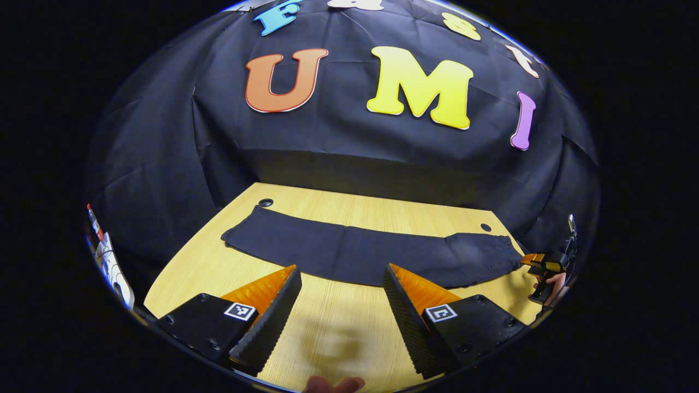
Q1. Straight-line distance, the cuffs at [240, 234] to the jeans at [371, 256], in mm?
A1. 341 millimetres

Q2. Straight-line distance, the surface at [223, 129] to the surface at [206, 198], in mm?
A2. 364 millimetres

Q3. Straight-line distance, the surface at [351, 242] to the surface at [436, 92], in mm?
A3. 553 millimetres

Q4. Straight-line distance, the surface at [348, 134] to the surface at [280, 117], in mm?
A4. 238 millimetres

